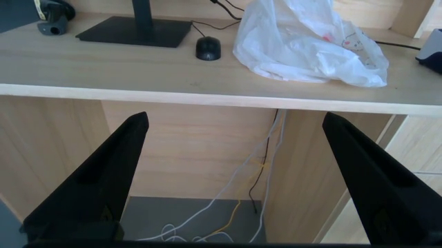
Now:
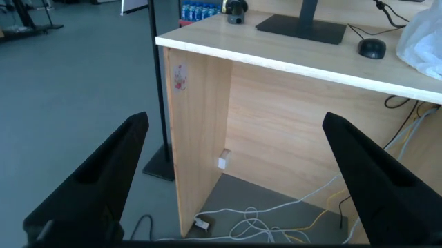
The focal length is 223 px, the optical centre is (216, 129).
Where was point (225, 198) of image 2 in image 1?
[136, 224]
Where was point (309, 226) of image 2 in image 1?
[228, 223]
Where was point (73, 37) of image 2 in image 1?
out of view
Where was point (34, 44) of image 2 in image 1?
out of view
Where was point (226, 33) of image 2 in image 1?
[26, 53]
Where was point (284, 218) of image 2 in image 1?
[203, 224]
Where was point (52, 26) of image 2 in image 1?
out of view
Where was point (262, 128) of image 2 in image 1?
[153, 141]
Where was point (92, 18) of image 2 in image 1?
out of view
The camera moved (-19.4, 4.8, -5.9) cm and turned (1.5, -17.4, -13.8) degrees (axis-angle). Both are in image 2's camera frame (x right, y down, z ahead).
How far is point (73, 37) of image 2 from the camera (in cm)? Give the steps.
In image 1: out of view, so can't triangulate
Depth by eye ≈ 288.7 cm
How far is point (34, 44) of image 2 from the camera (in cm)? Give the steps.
In image 1: out of view, so can't triangulate
Depth by eye ≈ 273.0 cm
